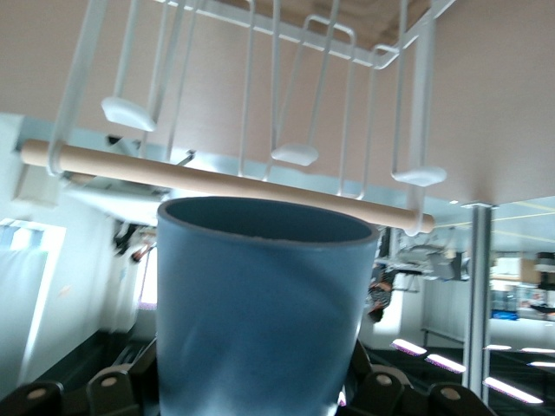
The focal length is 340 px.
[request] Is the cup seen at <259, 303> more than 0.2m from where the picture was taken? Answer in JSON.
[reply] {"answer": false}
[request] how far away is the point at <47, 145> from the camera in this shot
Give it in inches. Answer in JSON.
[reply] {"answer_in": 6.7}
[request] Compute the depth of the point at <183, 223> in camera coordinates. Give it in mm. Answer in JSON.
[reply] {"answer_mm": 88}
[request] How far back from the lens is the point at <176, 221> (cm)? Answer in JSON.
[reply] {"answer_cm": 9.0}
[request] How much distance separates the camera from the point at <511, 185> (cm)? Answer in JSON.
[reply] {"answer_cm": 65.9}
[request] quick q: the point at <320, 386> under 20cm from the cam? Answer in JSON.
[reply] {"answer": true}
